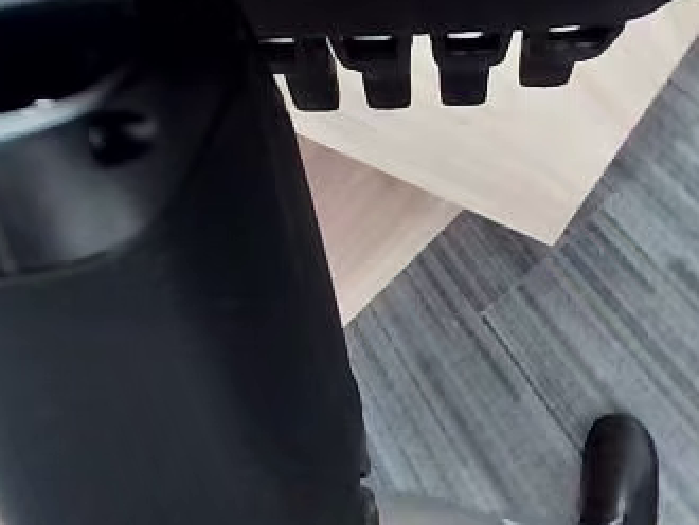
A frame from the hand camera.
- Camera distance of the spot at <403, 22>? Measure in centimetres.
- 7.2 cm
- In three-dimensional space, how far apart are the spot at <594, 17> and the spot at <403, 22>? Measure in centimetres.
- 2.2 cm
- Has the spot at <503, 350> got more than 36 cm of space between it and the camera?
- Yep
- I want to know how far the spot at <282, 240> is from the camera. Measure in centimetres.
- 6.5 cm
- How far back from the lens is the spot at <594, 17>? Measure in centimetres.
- 6.9 cm
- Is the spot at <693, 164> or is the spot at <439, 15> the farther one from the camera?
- The spot at <693, 164>
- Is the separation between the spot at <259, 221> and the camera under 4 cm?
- Nope
